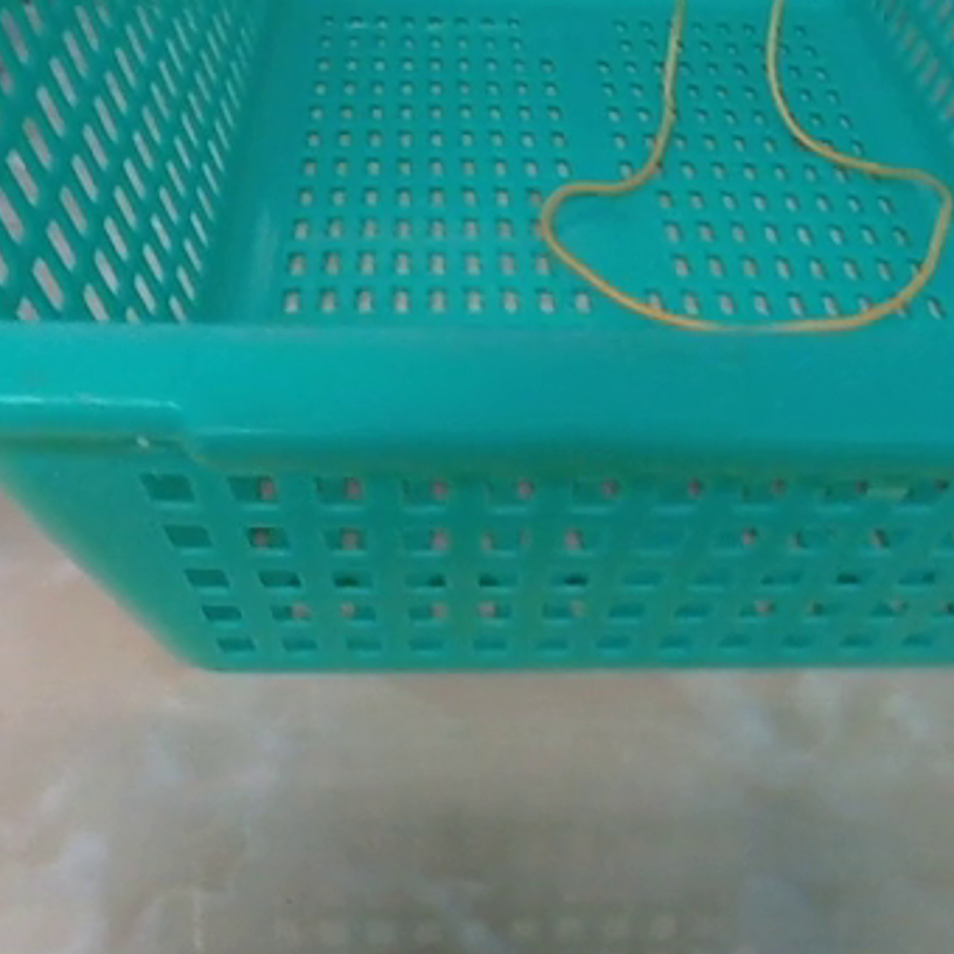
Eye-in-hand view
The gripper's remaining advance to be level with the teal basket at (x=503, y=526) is 57 millimeters.
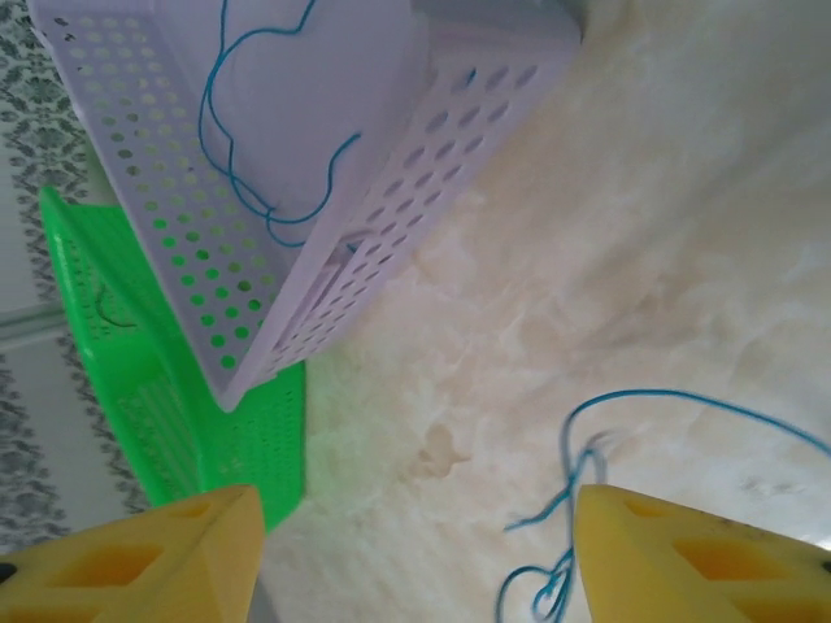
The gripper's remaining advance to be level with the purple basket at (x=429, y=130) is 86 millimeters.
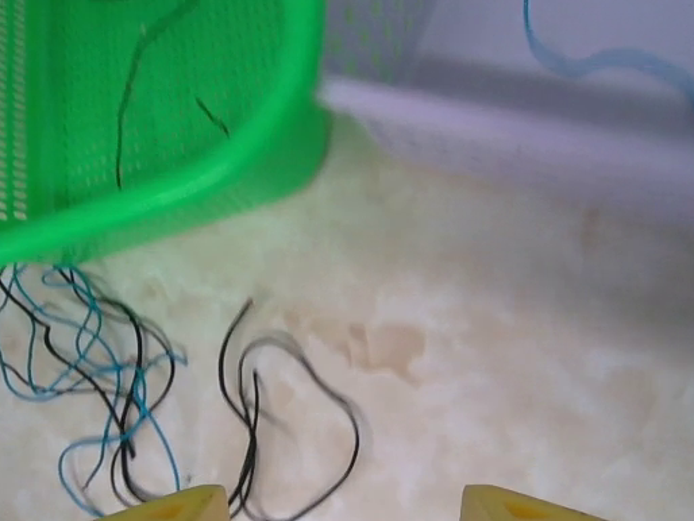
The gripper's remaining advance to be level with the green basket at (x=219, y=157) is 125 millimeters.
